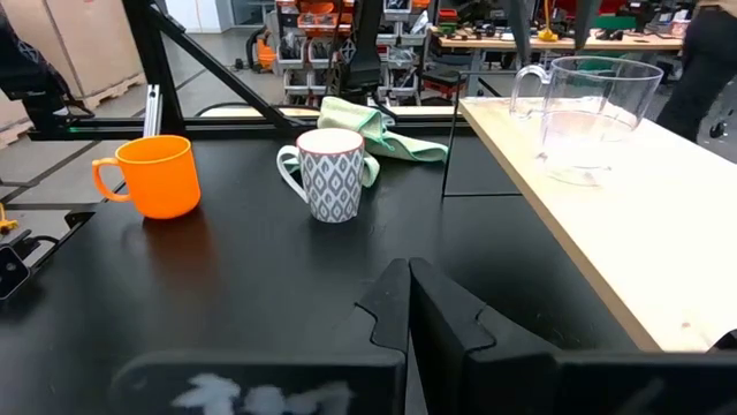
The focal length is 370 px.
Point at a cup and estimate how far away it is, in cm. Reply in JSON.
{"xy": [328, 150], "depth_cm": 44.4}
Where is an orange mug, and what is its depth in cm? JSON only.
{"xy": [173, 183], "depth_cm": 47.2}
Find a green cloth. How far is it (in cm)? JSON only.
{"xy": [347, 115], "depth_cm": 62.1}
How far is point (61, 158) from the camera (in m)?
2.71
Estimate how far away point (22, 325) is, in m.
0.35
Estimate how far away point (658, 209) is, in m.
0.27
